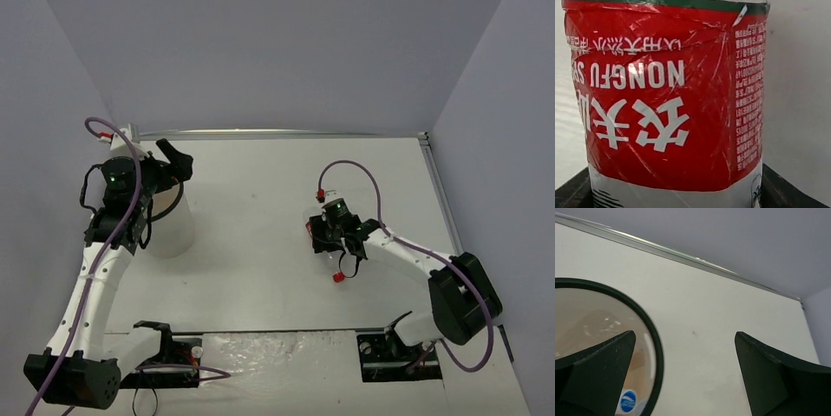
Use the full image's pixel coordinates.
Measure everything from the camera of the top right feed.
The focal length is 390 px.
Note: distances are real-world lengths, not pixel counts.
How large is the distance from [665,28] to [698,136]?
26mm

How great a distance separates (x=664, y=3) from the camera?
87 mm

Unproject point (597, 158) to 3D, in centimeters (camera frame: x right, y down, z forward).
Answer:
(-2.5, 1.4, 10.1)

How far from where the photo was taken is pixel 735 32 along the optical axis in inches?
3.66

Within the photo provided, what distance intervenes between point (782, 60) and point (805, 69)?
11mm

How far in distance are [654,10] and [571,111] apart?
12.5cm

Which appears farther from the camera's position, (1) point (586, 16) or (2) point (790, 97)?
(2) point (790, 97)

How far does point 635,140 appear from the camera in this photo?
0.094 m

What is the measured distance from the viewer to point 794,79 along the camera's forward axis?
0.611 feet

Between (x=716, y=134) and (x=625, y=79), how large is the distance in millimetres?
26

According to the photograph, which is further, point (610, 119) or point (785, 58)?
point (785, 58)

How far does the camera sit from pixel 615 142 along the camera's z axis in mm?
95

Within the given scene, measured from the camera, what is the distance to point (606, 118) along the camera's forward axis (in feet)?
0.312

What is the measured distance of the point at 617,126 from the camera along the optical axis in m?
0.094

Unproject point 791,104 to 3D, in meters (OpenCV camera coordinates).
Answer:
(0.047, 0.000, 0.189)

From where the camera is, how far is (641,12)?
88 mm

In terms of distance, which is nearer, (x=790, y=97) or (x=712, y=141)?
(x=712, y=141)
